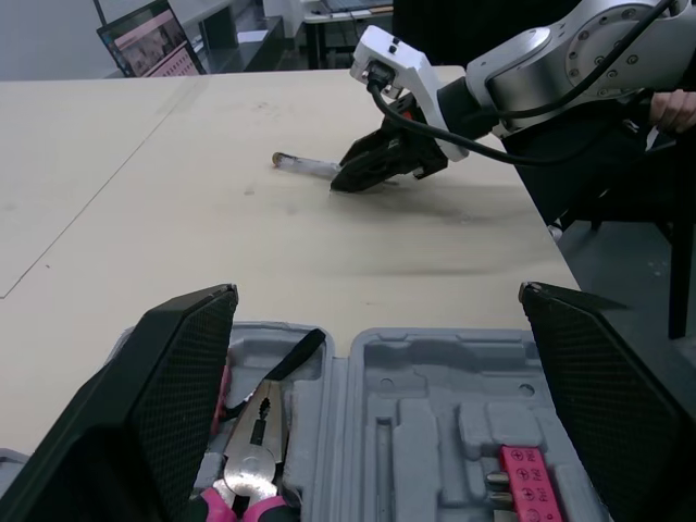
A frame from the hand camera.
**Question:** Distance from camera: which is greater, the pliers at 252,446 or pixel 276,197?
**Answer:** My answer is pixel 276,197.

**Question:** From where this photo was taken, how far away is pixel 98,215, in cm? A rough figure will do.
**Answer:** It's roughly 38 cm from the lens.

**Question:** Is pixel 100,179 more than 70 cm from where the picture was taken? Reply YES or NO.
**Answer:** NO

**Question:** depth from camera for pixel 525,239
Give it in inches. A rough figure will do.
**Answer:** Maybe 13 in.

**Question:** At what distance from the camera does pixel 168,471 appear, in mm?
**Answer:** 66 mm or so.

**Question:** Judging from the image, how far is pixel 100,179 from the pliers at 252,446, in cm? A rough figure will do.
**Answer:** About 35 cm.

